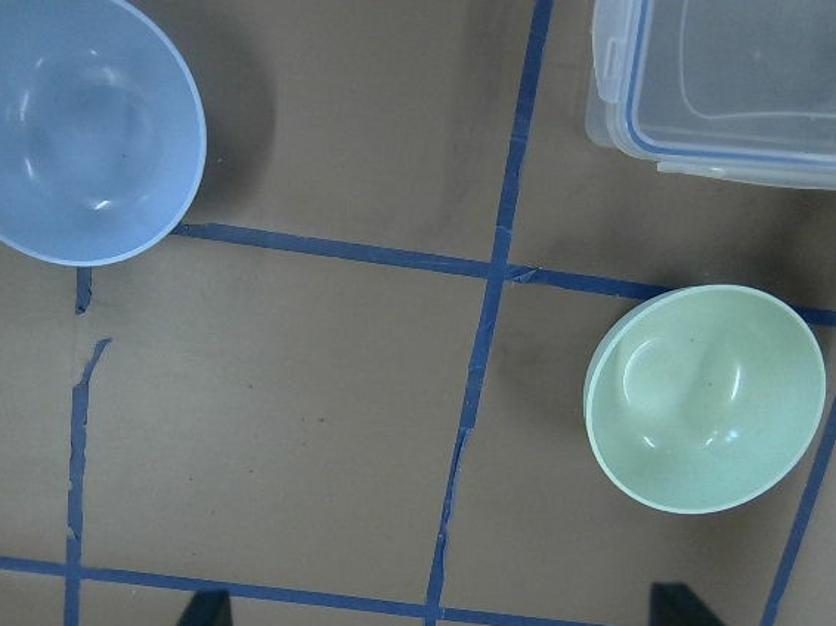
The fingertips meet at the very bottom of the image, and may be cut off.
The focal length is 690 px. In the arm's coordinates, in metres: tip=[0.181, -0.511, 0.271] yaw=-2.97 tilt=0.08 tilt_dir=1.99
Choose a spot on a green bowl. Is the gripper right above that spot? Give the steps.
Green bowl: pixel (705, 390)
Spot straight below the gripper: (396, 363)
Offset right in the picture ≈ 0.195 m
Offset up in the picture ≈ -0.023 m
Picture right, in the arm's axes = (cos(yaw), sin(yaw)) = (cos(-2.97), sin(-2.97)) = (-0.985, -0.171)
Picture up, in the arm's axes = (-sin(yaw), cos(yaw)) = (0.171, -0.985)
Move = offset right * picture right + offset up * picture up = 0.195 * (-0.985, -0.171) + (-0.023) * (0.171, -0.985) = (-0.196, -0.011) m
Goal = tip + move = (0.181, -0.511) + (-0.196, -0.011) = (-0.015, -0.522) m
Distance to move = sqrt((-0.196)^2 + (-0.011)^2) = 0.196 m
Lined up (within 0.02 m)? 0.196 >= 0.02, so no
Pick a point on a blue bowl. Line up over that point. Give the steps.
Blue bowl: pixel (65, 104)
Spot straight below the gripper: (396, 363)
Offset right in the picture ≈ -0.185 m
Offset up in the picture ≈ 0.159 m
Picture right, in the arm's axes = (cos(yaw), sin(yaw)) = (cos(-2.97), sin(-2.97)) = (-0.985, -0.171)
Picture up, in the arm's axes = (-sin(yaw), cos(yaw)) = (0.171, -0.985)
Move = offset right * picture right + offset up * picture up = -0.185 * (-0.985, -0.171) + 0.159 * (0.171, -0.985) = (0.209, -0.125) m
Goal = tip + move = (0.181, -0.511) + (0.209, -0.125) = (0.390, -0.636) m
Distance to move = sqrt(0.209^2 + (-0.125)^2) = 0.244 m
Lined up before moving (within 0.02 m)? 0.244 >= 0.02, so no
